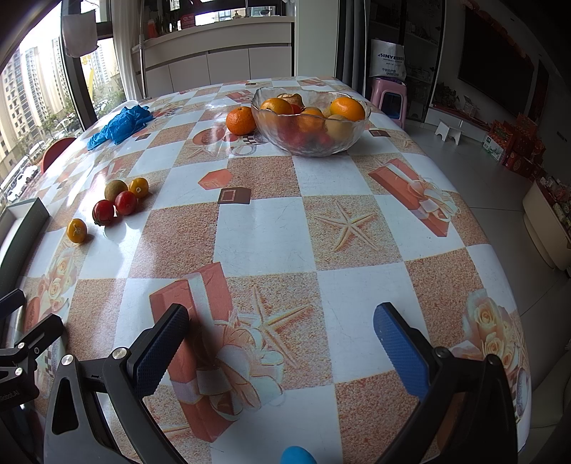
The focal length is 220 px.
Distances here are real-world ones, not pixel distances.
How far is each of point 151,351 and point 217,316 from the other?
4.8 cm

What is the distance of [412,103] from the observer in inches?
58.74

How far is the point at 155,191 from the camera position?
18.0 centimetres

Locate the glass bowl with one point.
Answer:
(310, 142)

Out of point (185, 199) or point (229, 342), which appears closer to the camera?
point (229, 342)

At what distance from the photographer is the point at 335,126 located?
16.2 centimetres

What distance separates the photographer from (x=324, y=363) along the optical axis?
97 millimetres

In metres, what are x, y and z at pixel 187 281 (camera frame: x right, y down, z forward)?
(-0.057, 0.023, 0.125)

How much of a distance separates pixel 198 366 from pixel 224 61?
1650mm

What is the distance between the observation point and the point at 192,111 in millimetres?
320

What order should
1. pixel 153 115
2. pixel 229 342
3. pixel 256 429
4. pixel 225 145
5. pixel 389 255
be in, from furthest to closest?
pixel 153 115, pixel 225 145, pixel 389 255, pixel 229 342, pixel 256 429

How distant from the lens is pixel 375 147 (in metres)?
0.217

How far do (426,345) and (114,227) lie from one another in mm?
229

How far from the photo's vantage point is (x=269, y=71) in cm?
116.4

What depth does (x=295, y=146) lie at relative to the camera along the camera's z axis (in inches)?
7.37

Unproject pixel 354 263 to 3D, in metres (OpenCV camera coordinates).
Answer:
(0.047, 0.012, 0.132)

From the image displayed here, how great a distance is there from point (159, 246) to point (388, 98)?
5.713 ft

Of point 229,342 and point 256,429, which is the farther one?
point 229,342
